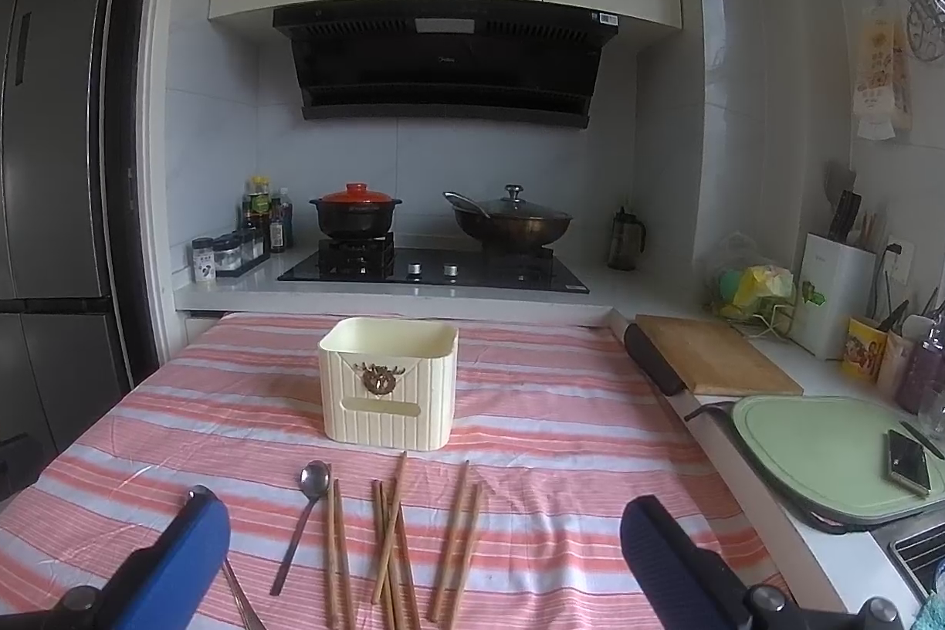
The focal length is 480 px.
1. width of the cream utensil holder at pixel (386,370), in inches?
approximately 6.3 inches
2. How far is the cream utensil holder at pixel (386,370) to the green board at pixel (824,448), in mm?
approximately 562 millimeters
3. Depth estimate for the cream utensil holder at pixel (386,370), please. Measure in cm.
approximately 53.5 centimeters
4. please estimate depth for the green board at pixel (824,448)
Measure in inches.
approximately 16.8 inches
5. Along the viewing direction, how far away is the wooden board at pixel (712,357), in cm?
approximately 67.1 centimeters
